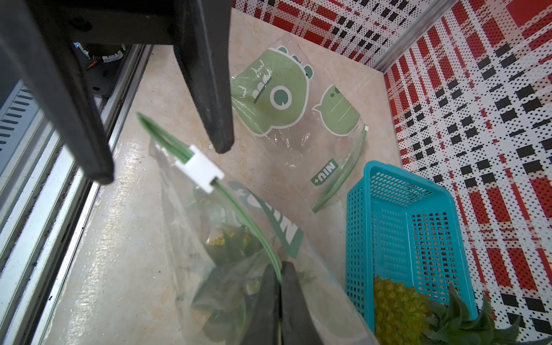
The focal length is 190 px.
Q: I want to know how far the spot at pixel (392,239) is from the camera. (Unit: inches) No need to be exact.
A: 20 in
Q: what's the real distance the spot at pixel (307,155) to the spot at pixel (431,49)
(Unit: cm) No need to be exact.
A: 54 cm
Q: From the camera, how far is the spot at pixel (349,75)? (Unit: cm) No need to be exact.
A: 65 cm
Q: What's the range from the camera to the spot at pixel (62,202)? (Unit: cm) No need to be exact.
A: 30 cm
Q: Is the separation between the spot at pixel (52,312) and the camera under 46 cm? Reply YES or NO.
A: YES
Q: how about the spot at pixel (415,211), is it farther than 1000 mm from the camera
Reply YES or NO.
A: NO
